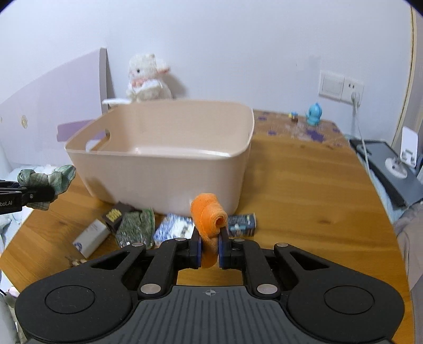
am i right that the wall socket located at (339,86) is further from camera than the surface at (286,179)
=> yes
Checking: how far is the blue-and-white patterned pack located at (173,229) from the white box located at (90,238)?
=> 5.1 inches
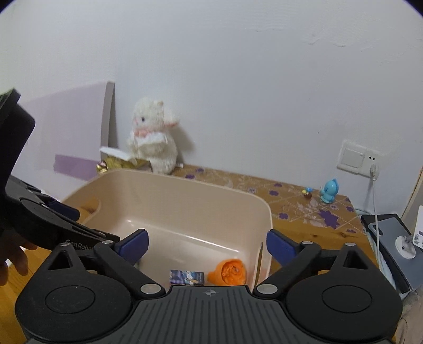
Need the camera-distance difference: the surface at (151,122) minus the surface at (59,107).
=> -4.7 inches
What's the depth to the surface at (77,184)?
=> 28.0 inches
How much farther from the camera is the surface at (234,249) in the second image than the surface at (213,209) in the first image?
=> 8.7 inches
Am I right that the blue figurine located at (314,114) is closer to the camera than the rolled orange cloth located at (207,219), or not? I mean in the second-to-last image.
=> no
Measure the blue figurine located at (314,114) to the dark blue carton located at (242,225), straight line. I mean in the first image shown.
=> 18.8 inches
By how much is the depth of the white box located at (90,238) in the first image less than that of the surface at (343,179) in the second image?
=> 11.3 inches
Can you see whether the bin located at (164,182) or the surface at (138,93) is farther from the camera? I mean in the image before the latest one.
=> the surface at (138,93)
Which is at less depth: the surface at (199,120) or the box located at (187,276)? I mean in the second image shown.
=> the box located at (187,276)
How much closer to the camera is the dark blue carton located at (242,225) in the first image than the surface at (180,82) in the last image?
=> 11.4 inches
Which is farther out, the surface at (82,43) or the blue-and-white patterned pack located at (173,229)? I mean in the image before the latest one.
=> the surface at (82,43)
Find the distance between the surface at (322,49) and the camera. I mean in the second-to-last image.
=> 17.4 inches
